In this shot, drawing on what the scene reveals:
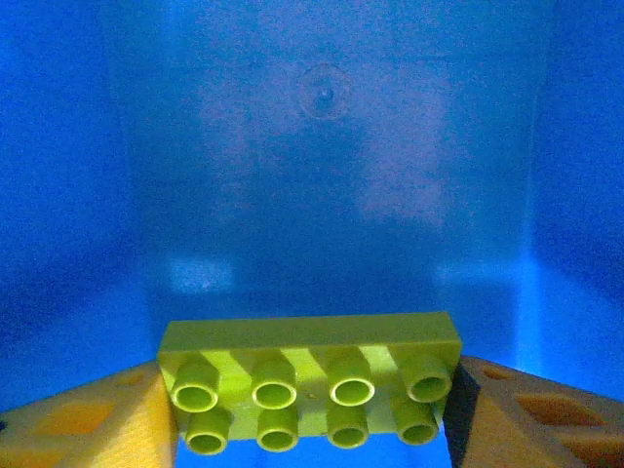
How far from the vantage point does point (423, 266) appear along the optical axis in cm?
12.2

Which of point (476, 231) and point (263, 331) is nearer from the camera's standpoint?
point (263, 331)

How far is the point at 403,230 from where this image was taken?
12.0 cm

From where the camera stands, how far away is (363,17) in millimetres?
107

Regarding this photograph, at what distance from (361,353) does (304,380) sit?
0.048 feet

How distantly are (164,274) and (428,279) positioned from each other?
0.086m

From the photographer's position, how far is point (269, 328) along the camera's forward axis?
0.280ft

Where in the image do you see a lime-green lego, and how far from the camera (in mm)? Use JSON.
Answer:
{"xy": [310, 375], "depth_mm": 85}

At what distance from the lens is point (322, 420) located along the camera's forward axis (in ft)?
0.302

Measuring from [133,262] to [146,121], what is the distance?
4.4cm

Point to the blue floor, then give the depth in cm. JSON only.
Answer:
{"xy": [322, 175], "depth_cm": 11.7}

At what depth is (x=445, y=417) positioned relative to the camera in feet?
0.291

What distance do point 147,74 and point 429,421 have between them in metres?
0.120

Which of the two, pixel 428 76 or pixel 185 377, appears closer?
pixel 185 377

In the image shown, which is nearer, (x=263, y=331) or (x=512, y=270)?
(x=263, y=331)

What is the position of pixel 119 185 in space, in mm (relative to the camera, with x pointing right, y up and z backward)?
(-56, 15, -114)

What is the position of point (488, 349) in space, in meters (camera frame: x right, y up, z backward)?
(0.061, -0.038, -0.127)

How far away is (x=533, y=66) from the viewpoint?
10.8 centimetres

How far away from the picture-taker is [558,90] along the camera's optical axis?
0.106 meters
